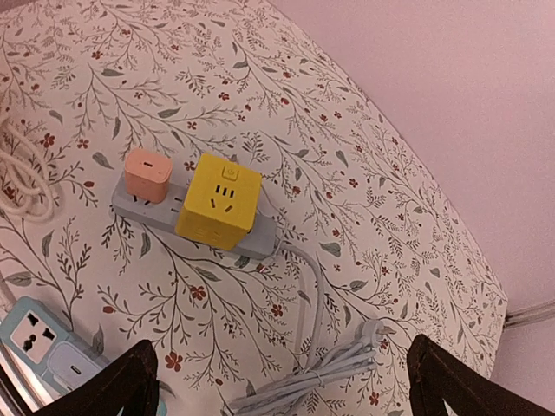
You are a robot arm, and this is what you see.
(1) Find the depth of the pink plug at pixel (x=146, y=173). Measure in millimetres. No need to be exact.
Solution: 235mm
(2) Determine whether the strip at pixel (x=160, y=211) or the spot at (x=293, y=47) is closer to the camera.
Solution: the strip at pixel (x=160, y=211)
(3) which is deeper the cube at pixel (x=219, y=200) or the spot at (x=250, y=94)
Solution: the spot at (x=250, y=94)
(4) Nearer to camera: the spot at (x=341, y=44), or the spot at (x=81, y=233)?
Solution: the spot at (x=81, y=233)
